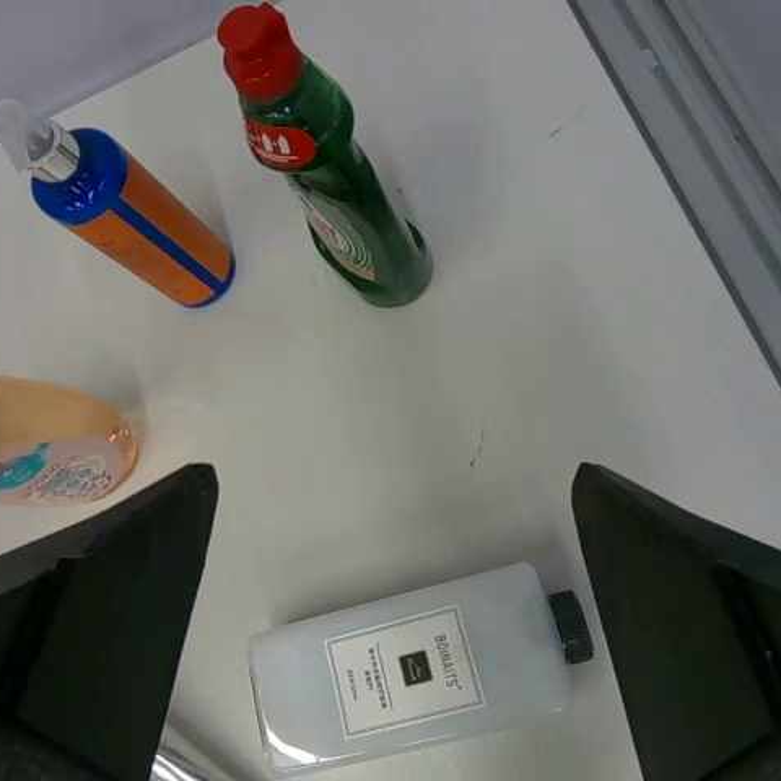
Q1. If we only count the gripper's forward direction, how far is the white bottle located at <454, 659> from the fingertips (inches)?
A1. Looking down the gripper's axis, the fingertips are behind the white bottle located at <454, 659> by 0.9 inches.

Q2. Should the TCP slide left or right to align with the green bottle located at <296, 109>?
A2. The green bottle located at <296, 109> lies to the gripper's left.

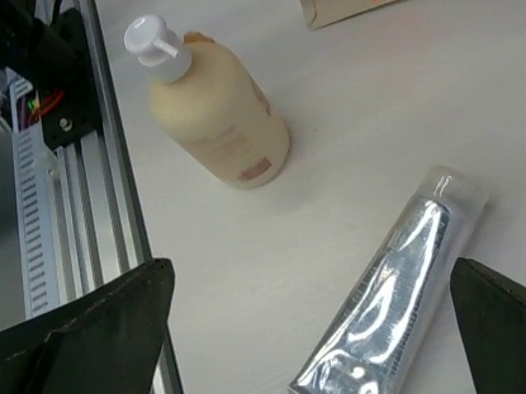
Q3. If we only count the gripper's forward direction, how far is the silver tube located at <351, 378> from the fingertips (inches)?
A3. Looking down the gripper's axis, the fingertips are behind the silver tube by 1.9 inches.

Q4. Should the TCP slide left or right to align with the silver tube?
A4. The silver tube lies to the gripper's right.

